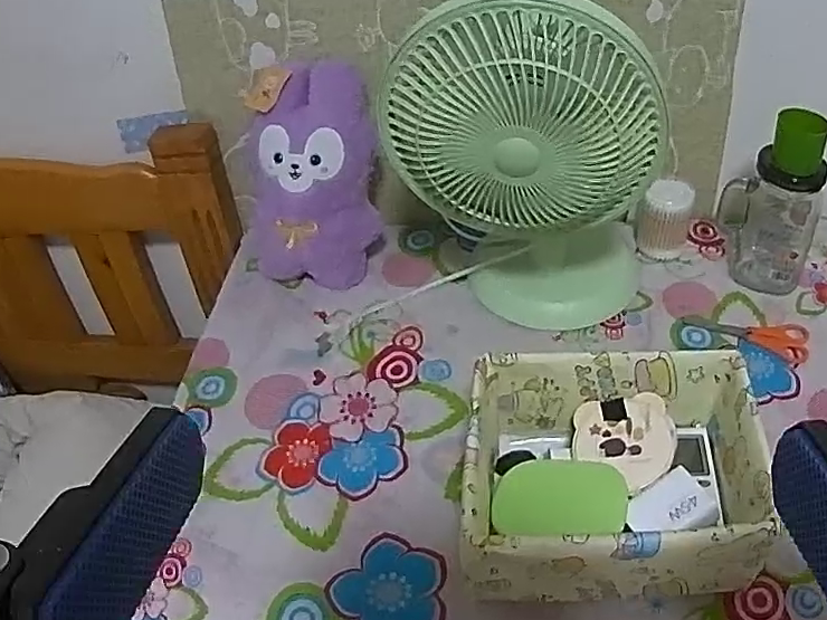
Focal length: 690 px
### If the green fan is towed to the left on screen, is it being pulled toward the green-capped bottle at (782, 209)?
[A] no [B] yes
A

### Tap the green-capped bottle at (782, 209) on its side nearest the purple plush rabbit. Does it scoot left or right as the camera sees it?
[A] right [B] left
A

